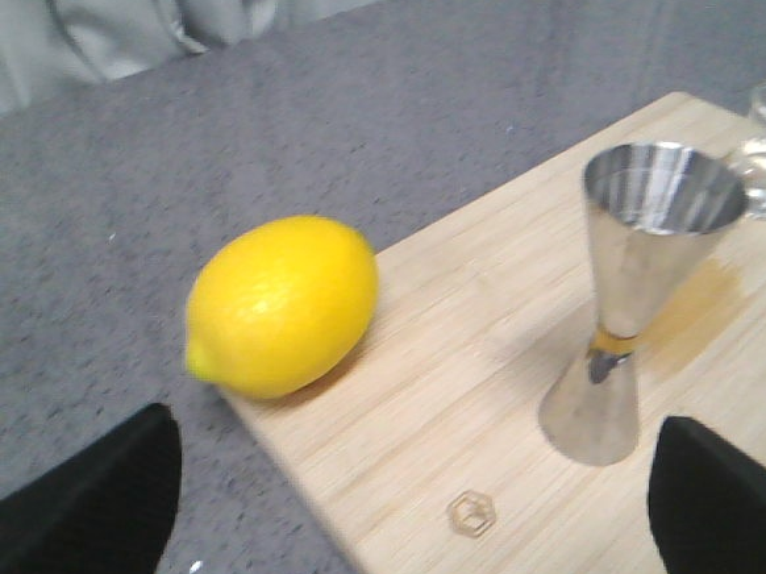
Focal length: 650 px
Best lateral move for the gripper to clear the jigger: left.
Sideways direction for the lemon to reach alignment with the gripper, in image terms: right.
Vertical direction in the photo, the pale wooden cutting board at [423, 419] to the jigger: up.
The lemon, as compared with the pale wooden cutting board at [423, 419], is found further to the left in the image.
